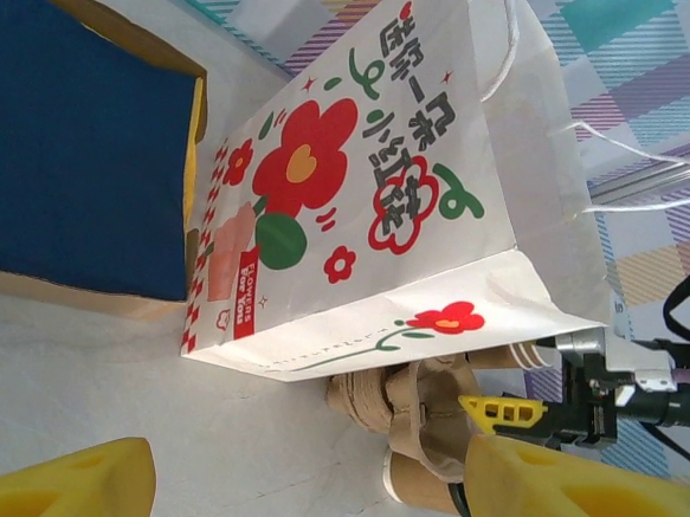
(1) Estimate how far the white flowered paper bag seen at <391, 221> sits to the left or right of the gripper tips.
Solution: 4.3 centimeters to the right
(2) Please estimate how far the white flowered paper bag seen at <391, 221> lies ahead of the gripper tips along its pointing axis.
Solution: 15.5 centimeters
